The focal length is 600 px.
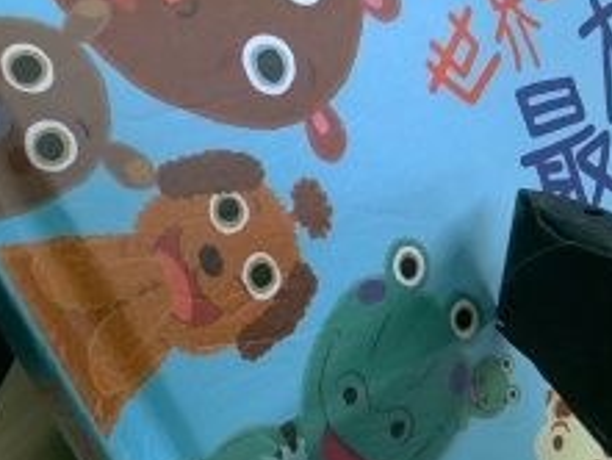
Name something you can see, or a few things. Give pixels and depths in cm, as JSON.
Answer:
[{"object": "book", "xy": [350, 95], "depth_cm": 8.8}]

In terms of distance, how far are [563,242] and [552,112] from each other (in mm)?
38

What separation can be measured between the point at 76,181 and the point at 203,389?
2.9 cm

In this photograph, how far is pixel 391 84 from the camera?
92mm

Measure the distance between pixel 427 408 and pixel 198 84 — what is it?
5.7 centimetres

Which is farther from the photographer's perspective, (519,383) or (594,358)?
(519,383)

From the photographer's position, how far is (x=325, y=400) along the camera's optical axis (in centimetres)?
8.3

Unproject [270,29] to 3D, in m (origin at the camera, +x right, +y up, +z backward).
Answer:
(-0.005, 0.027, -0.081)

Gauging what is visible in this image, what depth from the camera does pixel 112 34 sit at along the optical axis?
0.222ft

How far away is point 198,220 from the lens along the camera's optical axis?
0.240 ft

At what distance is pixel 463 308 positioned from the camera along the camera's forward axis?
0.098m

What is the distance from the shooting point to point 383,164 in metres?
0.091

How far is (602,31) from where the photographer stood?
5.05 inches

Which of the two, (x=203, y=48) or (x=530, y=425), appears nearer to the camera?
(x=203, y=48)

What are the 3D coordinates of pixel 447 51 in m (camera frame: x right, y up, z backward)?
(0.022, 0.029, -0.099)

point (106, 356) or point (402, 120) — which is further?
point (402, 120)

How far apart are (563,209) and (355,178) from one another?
2.9 centimetres

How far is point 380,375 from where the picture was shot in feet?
0.291
